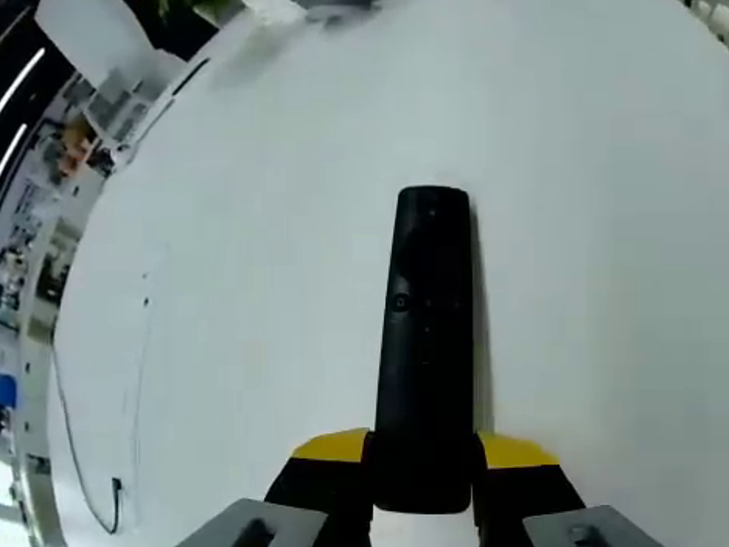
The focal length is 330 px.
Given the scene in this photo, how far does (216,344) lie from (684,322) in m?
0.28

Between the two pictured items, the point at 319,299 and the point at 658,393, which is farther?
the point at 319,299

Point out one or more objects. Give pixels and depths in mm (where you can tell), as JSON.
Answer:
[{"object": "long black remote control", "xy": [426, 342], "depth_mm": 121}, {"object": "cable", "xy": [72, 443]}, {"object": "white table", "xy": [644, 226], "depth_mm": 120}]

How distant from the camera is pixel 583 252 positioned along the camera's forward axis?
0.431 feet

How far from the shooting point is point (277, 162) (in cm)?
25.9

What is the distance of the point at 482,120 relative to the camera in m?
0.19

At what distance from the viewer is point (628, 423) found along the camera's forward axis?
95mm

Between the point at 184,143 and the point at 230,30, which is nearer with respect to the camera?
the point at 184,143

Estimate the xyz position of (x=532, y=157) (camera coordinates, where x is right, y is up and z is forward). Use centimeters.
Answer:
(9.4, 6.7, 16.2)

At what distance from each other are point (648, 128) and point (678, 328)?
0.13 meters

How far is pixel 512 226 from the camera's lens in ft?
0.50

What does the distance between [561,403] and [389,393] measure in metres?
0.07

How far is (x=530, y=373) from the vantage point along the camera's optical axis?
12.4 centimetres

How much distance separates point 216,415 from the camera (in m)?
0.19

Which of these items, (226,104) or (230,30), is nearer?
(226,104)

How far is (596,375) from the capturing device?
0.361 feet

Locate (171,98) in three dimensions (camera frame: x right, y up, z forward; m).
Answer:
(-0.470, 0.389, 0.588)

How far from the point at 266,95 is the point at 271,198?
0.18 metres
